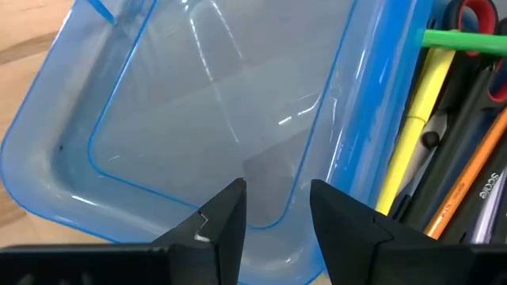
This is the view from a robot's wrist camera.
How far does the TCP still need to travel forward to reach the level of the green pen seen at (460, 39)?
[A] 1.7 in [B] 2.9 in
B
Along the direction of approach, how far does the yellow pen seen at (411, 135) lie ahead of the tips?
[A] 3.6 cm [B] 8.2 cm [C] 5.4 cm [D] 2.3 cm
C
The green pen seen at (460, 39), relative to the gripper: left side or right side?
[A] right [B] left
A
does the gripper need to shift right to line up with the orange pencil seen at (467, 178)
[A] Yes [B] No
A
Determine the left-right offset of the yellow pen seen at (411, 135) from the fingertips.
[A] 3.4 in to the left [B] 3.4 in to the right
B
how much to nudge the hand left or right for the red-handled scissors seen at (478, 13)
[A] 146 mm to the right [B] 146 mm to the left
A
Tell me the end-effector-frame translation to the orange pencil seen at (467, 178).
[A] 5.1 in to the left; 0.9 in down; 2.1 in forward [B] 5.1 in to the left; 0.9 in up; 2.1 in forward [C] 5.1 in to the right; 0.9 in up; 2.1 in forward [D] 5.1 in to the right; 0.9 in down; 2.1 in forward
D
